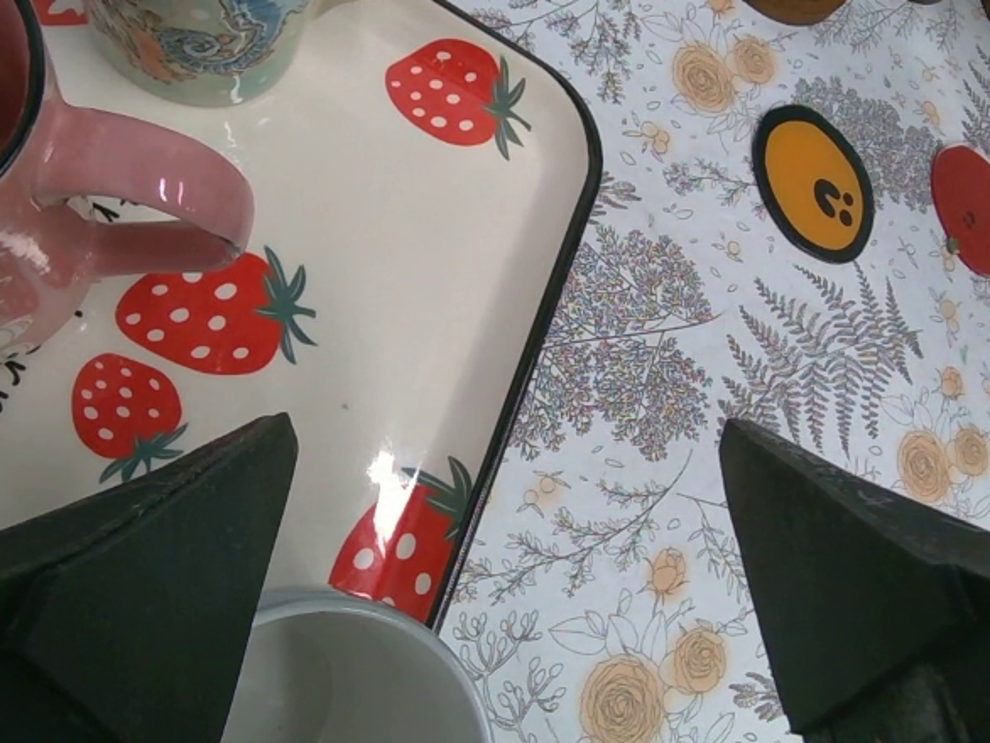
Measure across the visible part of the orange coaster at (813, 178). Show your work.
Real size ~ 9.2 cm
Edges: (770, 112), (856, 255)
Size in the image = sqrt((856 - 770)**2 + (255 - 112)**2) = 167 px
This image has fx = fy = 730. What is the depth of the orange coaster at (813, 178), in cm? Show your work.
Depth = focal length * real size / size in the image = 730 * 9.2 / 167 = 40.2 cm
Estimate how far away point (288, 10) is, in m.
0.223
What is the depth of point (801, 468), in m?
0.111
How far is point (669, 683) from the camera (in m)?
0.300
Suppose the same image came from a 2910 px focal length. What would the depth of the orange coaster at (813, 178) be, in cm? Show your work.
Depth = focal length * real size / size in the image = 2910 * 9.2 / 167 = 160.3 cm
